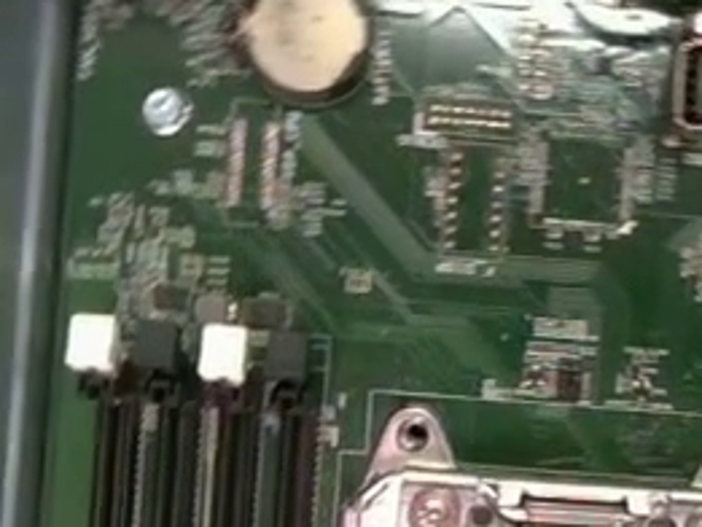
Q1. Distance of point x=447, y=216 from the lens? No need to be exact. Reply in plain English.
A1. Point x=447, y=216 appears at a camera distance of 184 millimetres.

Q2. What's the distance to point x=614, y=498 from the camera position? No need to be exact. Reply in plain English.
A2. Point x=614, y=498 lies at roughly 173 millimetres from the camera.

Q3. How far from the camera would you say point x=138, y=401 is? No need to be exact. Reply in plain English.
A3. Relative to the camera, point x=138, y=401 sits at a depth of 184 millimetres.

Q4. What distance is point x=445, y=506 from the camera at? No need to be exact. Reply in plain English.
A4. The camera's distance to point x=445, y=506 comes out to 176 millimetres.

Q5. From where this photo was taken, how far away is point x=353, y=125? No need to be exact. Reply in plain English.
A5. The distance from the camera to point x=353, y=125 is 187 millimetres.

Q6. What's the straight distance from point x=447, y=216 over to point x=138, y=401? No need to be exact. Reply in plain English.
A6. Point x=138, y=401 lies at a distance from point x=447, y=216 of about 60 millimetres.

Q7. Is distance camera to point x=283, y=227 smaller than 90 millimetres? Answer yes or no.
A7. no

